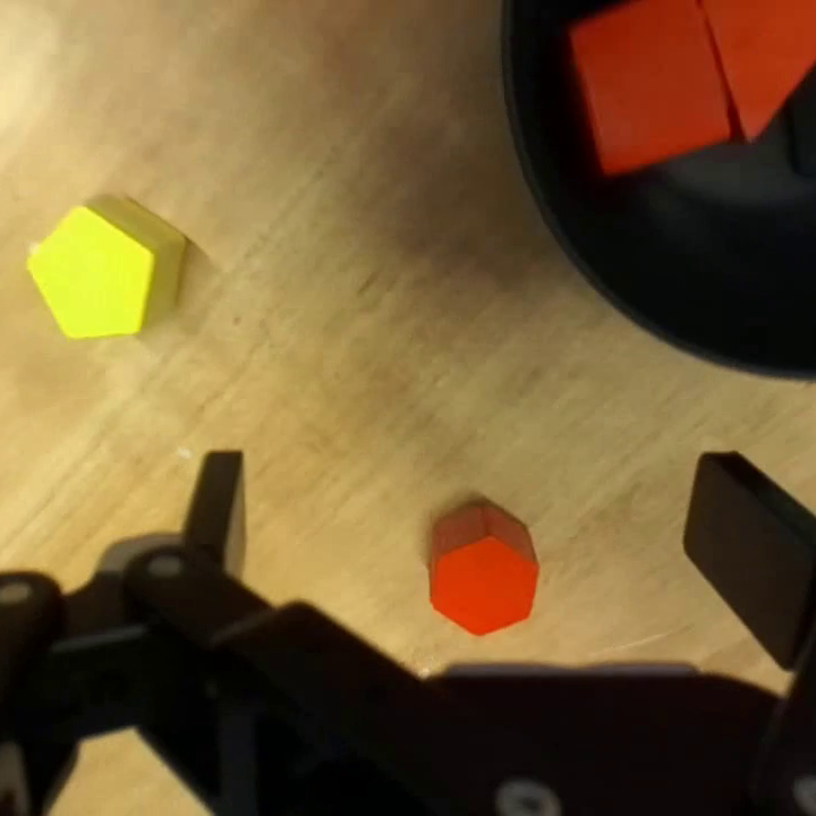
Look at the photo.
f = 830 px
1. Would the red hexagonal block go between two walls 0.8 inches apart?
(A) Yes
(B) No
(B) No
